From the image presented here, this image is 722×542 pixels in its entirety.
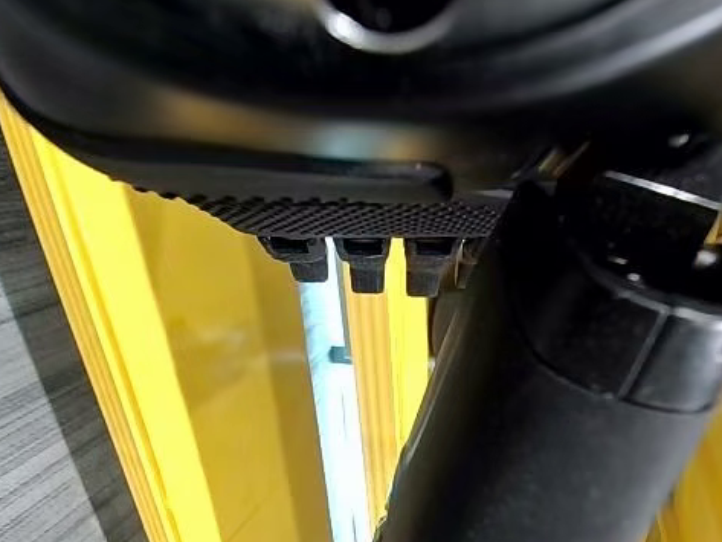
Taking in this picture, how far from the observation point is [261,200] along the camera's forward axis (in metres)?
0.082

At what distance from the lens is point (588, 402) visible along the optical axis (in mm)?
60

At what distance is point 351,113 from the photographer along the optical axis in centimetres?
5.6

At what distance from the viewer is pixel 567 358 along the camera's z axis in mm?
61

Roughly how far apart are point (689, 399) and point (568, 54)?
0.154 ft

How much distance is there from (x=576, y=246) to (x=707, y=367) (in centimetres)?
2.4

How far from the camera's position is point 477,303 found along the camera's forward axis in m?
0.070

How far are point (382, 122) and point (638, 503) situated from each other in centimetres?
6.6

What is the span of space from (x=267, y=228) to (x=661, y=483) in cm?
8.5

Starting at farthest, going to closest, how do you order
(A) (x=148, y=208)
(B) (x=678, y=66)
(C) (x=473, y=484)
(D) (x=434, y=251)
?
(A) (x=148, y=208) > (D) (x=434, y=251) > (C) (x=473, y=484) > (B) (x=678, y=66)

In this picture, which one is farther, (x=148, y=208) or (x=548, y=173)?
(x=148, y=208)

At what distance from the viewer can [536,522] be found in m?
0.066

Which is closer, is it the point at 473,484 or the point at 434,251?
the point at 473,484

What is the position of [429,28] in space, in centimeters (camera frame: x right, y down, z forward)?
(0.7, -2.5, 4.9)

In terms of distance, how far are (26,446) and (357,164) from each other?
0.811m

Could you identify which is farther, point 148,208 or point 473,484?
point 148,208

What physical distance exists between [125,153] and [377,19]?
0.126 ft

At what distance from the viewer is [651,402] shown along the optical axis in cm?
5.7

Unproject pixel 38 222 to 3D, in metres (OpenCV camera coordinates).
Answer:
(-0.351, -0.051, 0.553)

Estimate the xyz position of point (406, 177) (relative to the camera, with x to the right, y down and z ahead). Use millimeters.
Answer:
(7, -13, 66)

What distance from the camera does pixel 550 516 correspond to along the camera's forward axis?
0.212 ft

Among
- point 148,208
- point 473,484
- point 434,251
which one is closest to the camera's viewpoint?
point 473,484

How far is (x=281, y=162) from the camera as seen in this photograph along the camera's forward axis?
65 millimetres
